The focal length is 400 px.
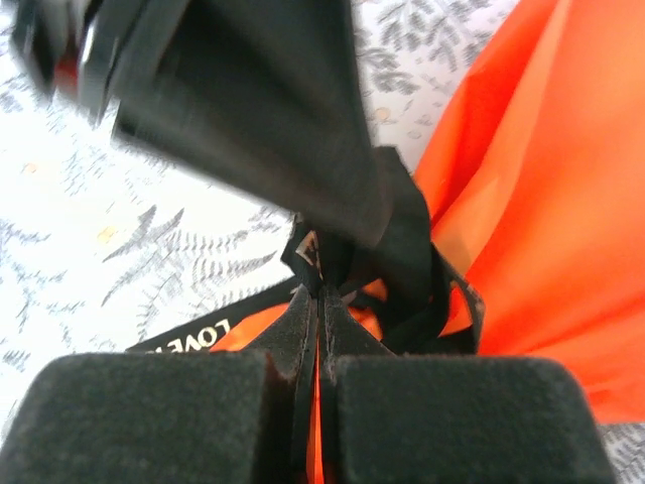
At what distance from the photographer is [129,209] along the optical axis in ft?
0.841

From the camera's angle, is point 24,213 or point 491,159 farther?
point 24,213

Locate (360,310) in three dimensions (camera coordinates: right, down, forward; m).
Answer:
(0.015, 0.030, 0.170)

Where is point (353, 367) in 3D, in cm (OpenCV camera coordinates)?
(0.3, 1.1, 3.5)

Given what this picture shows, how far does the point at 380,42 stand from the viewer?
0.276 metres

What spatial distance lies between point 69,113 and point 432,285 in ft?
0.911

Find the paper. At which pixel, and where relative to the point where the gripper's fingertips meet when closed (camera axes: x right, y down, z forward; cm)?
(544, 202), offset (10.9, -3.8, 4.2)

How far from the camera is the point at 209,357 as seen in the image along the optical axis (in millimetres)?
35

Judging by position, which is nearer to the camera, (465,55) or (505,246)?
(505,246)

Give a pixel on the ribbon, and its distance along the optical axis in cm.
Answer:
(411, 253), 15.2 cm

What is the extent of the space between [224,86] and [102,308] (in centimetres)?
20.6

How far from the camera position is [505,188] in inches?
7.18

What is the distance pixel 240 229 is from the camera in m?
0.247

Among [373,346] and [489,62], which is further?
[489,62]

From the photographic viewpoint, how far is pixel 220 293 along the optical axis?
238mm

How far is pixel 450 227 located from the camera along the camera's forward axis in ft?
0.627

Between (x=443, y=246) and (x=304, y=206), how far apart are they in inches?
4.20

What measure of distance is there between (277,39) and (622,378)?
7.45 inches

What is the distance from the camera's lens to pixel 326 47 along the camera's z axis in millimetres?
99
